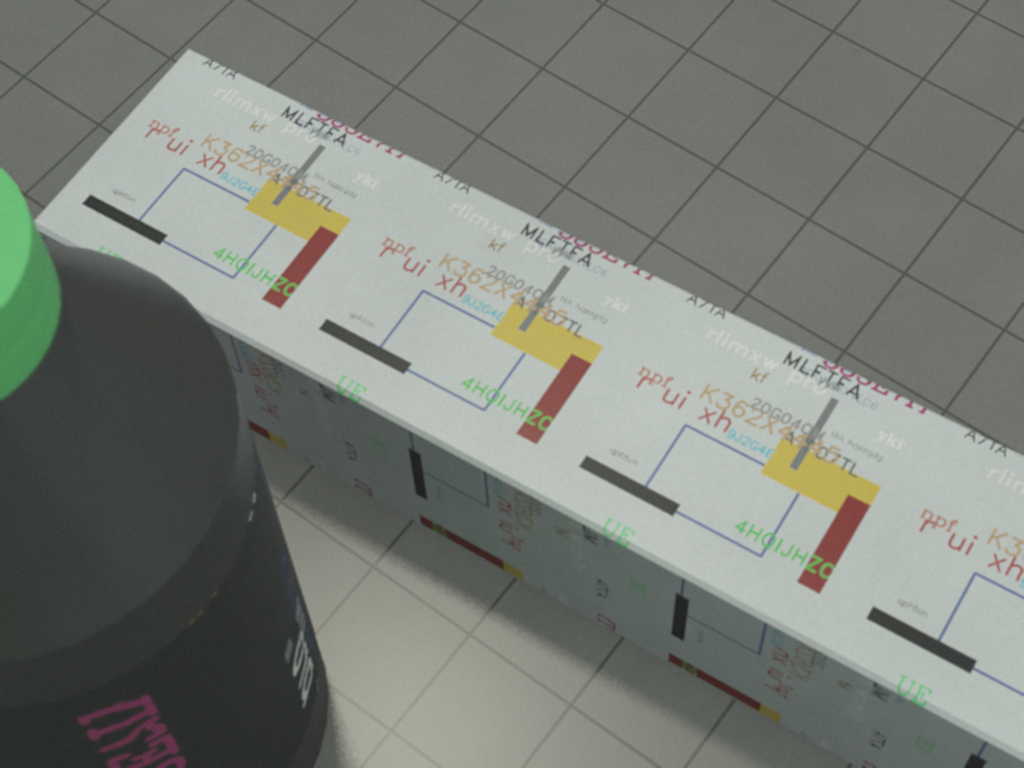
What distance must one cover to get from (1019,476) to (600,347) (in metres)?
0.071

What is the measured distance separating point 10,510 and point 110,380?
0.063ft

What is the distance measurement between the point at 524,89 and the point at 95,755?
187mm

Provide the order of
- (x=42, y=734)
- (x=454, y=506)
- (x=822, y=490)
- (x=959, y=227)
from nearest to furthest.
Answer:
(x=42, y=734) → (x=822, y=490) → (x=454, y=506) → (x=959, y=227)

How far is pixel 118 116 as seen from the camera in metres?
0.388

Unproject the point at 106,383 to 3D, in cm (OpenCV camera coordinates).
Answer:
(-4.8, 0.0, 21.8)

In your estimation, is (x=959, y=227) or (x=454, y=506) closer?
(x=454, y=506)

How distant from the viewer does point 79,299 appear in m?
0.219

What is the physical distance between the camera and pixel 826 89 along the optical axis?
38.6 cm

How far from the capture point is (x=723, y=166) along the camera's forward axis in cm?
37.7

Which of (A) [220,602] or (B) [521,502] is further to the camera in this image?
(B) [521,502]

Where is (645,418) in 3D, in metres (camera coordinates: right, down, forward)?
(0.022, 0.006, 0.304)

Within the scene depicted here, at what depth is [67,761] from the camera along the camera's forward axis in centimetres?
25.2

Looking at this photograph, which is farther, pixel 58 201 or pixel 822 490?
pixel 58 201

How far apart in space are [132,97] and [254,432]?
0.287ft

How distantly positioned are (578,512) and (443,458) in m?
0.026

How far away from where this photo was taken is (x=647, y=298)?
31.6 cm

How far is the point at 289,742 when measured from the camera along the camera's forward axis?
0.296 metres

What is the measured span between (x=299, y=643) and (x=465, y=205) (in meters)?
0.086

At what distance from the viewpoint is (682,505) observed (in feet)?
0.971

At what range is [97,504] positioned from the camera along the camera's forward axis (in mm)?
218

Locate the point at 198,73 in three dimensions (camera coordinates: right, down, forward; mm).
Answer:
(-59, -58, 344)

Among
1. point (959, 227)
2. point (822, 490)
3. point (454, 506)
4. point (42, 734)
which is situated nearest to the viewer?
point (42, 734)
